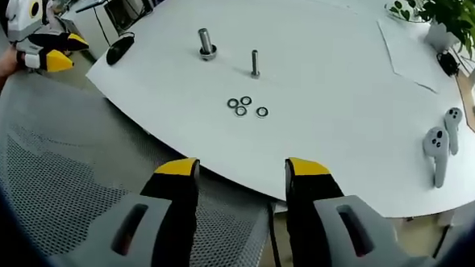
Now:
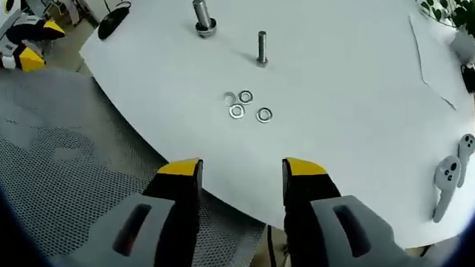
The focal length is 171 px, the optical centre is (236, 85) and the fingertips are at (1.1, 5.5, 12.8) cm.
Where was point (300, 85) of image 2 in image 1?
[287, 88]
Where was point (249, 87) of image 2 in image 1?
[248, 94]
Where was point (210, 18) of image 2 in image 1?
[212, 44]
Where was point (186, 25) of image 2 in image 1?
[190, 50]
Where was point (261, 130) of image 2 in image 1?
[261, 123]
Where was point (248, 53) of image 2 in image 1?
[244, 69]
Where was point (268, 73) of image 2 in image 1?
[263, 82]
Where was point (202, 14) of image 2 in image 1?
[205, 41]
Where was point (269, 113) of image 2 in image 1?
[265, 110]
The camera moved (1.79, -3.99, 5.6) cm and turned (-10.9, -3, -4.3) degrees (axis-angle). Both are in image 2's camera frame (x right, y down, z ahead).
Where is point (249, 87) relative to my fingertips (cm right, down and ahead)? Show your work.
Same point in image 1: (248, 94)
Lens distortion: small
Without the rotation = (248, 94) rotated by (10.9, 3, 4.3) degrees = (258, 63)
Shift in y = 63 - 87 = -24 px
Pixels from centre = 63 - 85 = -22 px
Depth = (focal length * move down - pixels from centre * move ahead) / shift = (171 * (-3.99) - (-22) * 5.6) / (-24) = (-682.29 - (-123.2)) / (-24) = -559.09 / (-24) = 23.3 cm
Right of the camera = (x - centre x) * depth / focal length = (249 - 236) * 23.3 / 171 = 1.8 cm
Down from the camera = (y - centre y) * depth / focal length = (87 - 85) * 23.3 / 171 = 0.3 cm
Offset = (right, down, depth) - fingertips = (1.8, 0.3, 23.3) - (1.1, 5.5, 12.8) = (0.7, -5.2, 10.5) cm
Is that point where the fingertips would close? no
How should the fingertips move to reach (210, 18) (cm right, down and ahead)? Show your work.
Same point in image 1: (212, 44)
Lens distortion: small
Without the rotation = (212, 44) rotated by (10.9, 3, 4.3) degrees = (224, 6)
Shift in x = 224 - 210 = 14 px
Pixels from centre = 224 - 236 = -12 px
Depth = (focal length * move right - pixels from centre * move ahead) / shift = (171 * 1.79 - (-12) * 5.6) / 14 = (306.09 - (-67.2)) / 14 = 373.29 / 14 = 26.7 cm
Right of the camera ~ -4.2 cm
Down from the camera ~ -11.2 cm
Offset = (right, down, depth) - fingertips = (-4.2, -11.2, 26.7) - (1.1, 5.5, 12.8) = (-5.3, -16.7, 13.9) cm
Is that point where the fingertips would close? no
